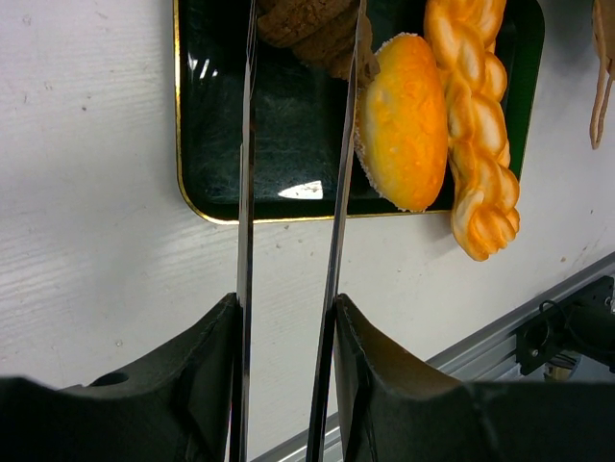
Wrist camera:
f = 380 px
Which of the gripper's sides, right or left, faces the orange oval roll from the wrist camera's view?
right

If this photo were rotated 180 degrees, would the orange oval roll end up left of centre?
yes

